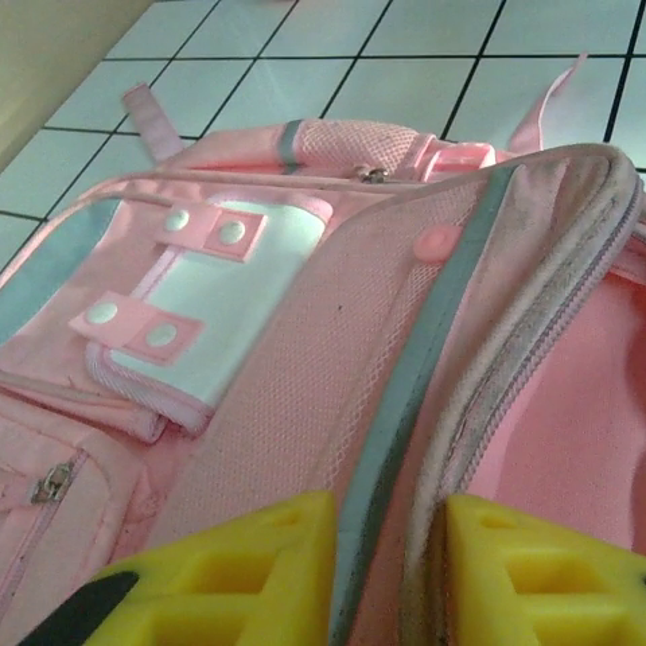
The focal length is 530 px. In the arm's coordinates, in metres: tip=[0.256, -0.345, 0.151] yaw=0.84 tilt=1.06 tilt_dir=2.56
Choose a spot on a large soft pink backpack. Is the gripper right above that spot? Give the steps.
Large soft pink backpack: pixel (276, 312)
Where the gripper would land: (477, 605)
Offset right in the image ≈ -0.056 m
Offset up in the image ≈ 0.091 m
Image right, in the arm's axes = (cos(yaw), sin(yaw)) = (cos(0.84), sin(0.84)) = (0.667, 0.745)
Image up, in the arm's axes = (-sin(yaw), cos(yaw)) = (-0.745, 0.667)
Move = offset right × image right + offset up × image up = -0.056 × (0.667, 0.745) + 0.091 × (-0.745, 0.667) = (-0.105, 0.019) m
New position = tip + move = (0.256, -0.345) + (-0.105, 0.019) = (0.151, -0.326) m
Distance to move = √((-0.105)² + 0.019²) = 0.107 m
Lined up (within 0.02 m)? 0.107 ≥ 0.02, so no
